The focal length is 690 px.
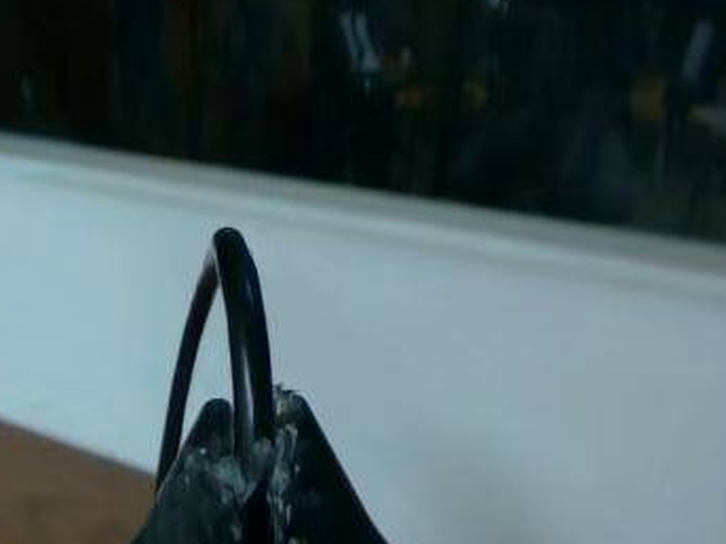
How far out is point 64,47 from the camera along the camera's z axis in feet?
4.096

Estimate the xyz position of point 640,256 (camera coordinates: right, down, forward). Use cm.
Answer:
(21.0, -1.4, 57.1)

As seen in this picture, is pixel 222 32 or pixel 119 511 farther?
pixel 222 32

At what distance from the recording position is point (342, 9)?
1123 millimetres

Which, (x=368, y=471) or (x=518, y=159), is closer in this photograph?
(x=368, y=471)

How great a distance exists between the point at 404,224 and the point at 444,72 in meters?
0.608

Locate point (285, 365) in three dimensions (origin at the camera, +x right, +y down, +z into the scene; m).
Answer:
(-0.079, 0.093, 0.689)

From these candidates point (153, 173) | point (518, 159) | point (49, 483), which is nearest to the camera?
point (153, 173)

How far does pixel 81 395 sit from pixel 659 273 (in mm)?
621

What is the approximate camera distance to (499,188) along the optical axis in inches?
46.76

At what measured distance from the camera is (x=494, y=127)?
1.150m

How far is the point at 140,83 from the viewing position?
1.247 m

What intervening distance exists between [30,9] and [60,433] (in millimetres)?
871

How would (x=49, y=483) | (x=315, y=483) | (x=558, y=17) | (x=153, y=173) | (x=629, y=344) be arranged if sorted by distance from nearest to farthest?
1. (x=315, y=483)
2. (x=629, y=344)
3. (x=153, y=173)
4. (x=49, y=483)
5. (x=558, y=17)

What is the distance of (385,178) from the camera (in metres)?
1.224

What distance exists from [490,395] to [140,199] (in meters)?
0.377

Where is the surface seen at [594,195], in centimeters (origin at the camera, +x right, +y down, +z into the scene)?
(35.9, -12.5, 115.8)

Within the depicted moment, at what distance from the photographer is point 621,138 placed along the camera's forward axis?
3.670 ft

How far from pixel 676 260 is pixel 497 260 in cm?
13.0

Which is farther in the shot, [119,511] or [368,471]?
[119,511]

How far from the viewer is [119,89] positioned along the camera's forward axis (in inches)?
49.65

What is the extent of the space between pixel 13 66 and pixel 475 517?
1209 millimetres

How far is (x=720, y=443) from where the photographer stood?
60.4 centimetres
